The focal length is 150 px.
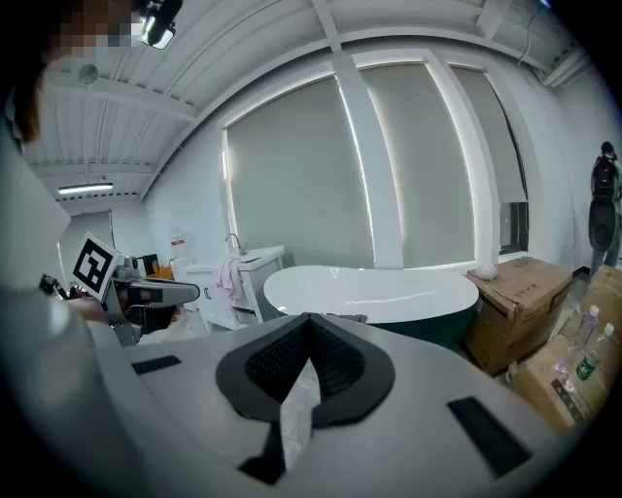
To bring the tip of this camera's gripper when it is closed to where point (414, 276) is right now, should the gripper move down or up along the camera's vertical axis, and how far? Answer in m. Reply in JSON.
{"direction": "down", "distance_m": 0.176}

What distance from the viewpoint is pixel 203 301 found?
117.8 centimetres

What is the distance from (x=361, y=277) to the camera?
108.0 cm

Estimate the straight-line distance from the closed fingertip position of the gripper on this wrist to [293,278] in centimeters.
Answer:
98.7

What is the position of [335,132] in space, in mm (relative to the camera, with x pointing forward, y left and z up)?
(1155, -218, 1036)

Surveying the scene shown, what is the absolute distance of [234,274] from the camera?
2.966ft

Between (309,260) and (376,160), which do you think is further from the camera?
(309,260)

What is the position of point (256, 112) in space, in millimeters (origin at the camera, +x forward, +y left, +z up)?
(1364, 683, 1619)

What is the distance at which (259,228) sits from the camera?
5.126ft

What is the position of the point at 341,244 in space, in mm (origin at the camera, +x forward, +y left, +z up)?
(1310, -267, 3)

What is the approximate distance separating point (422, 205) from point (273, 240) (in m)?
1.428

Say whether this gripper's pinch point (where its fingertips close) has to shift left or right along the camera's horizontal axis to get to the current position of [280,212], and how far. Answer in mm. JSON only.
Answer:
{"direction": "left", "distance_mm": 315}

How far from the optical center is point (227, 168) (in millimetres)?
1604

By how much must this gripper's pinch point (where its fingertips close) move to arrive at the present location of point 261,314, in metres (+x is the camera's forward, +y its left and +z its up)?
(0.845, 0.347, -0.440)

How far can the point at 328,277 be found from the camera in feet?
3.770

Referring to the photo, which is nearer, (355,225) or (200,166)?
(355,225)

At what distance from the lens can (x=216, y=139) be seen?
1454mm

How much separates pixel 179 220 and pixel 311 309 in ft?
8.207

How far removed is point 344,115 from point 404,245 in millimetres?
1307

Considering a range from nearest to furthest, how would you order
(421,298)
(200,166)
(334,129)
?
(421,298) → (334,129) → (200,166)

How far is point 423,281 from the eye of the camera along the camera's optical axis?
88.3 cm

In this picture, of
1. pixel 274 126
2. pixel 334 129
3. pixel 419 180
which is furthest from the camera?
pixel 274 126

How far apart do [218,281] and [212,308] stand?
1.840 feet

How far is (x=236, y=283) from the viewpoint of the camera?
0.900 m

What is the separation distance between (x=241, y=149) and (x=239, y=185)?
46.0 cm

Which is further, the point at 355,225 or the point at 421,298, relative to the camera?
the point at 355,225

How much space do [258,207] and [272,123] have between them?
3.211 feet
